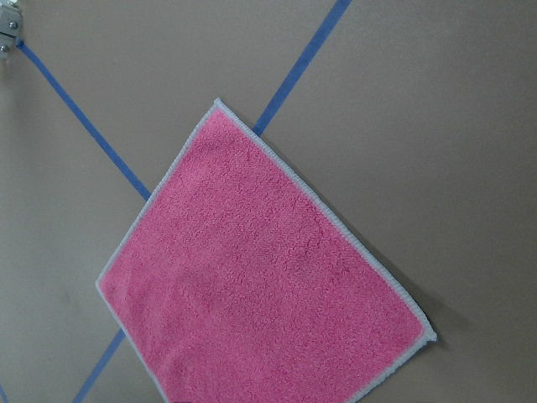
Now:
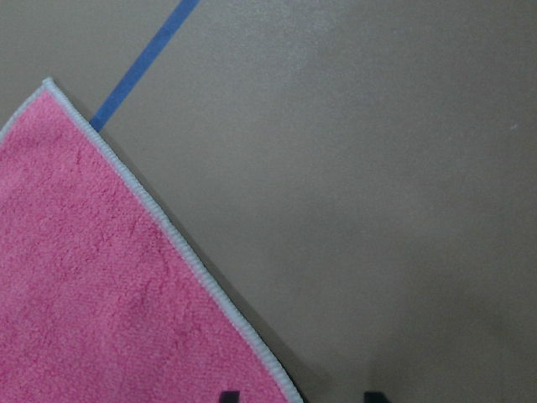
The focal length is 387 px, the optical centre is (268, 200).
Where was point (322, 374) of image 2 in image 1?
[437, 298]
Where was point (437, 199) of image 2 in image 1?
[522, 179]
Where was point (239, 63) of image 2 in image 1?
[365, 82]
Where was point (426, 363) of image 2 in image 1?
[512, 290]
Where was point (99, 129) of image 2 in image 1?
[260, 135]
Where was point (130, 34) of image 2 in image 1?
[277, 63]
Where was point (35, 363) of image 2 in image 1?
[233, 294]
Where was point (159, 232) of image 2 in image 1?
[314, 207]
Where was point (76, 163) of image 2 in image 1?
[247, 160]
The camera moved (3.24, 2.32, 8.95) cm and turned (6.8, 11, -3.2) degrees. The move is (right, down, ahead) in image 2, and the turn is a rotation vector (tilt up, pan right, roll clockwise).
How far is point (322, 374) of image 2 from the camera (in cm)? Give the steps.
In image 1: (437, 298)
Lens distortion: small
With the camera's turn undone = (437, 298) rotated by (-6.8, -11, 3.2) degrees = (352, 348)
Parallax in x = 352 − 322 = 30 px
Pixels from centre = 352 − 268 = 84 px
Depth = (focal length × move right − pixels from centre × move ahead) ÷ parallax = (387 × 3.24 − 84 × 8.95) ÷ 30 = (1253.88 − 751.8) ÷ 30 = 502.08 ÷ 30 = 16.7 cm
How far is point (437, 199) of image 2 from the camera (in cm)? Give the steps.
In image 1: (522, 179)
Lens distortion: small
With the camera's turn undone = (522, 179) rotated by (-6.8, -11, 3.2) degrees = (426, 236)
Parallax in y = 236 − 199 = 37 px
Pixels from centre = 236 − 200 = 36 px
Depth = (focal length × move down − pixels from centre × move ahead) ÷ parallax = (387 × 2.32 − 36 × 8.95) ÷ 37 = (897.84 − 322.2) ÷ 37 = 575.64 ÷ 37 = 15.6 cm
